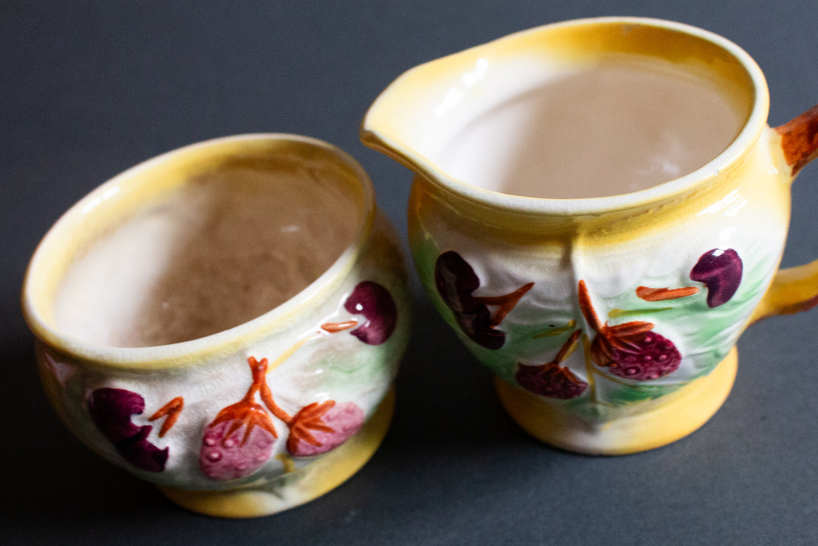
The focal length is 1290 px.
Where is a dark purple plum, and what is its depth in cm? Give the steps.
Location: (470, 304)
Edge pixels: (437, 258), (504, 342)
Size in pixels = √((504 − 437)² + (342 − 258)²) = 107 px
Actual size ≈ 2.4 cm
Distance from the camera = focal length × actual size ÷ size in pixels = 1290 × 2.4 ÷ 107 = 28.9 cm
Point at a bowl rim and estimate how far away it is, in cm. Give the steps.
Location: (209, 341)
Edge pixels: (29, 324), (376, 209)
Size in pixels = √((376 − 29)² + (324 − 209)²) = 366 px
Actual size ≈ 8.1 cm
Distance from the camera = focal length × actual size ÷ size in pixels = 1290 × 8.1 ÷ 366 = 28.5 cm
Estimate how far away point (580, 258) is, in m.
0.272
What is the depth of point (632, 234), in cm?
27.1
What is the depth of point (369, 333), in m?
0.299
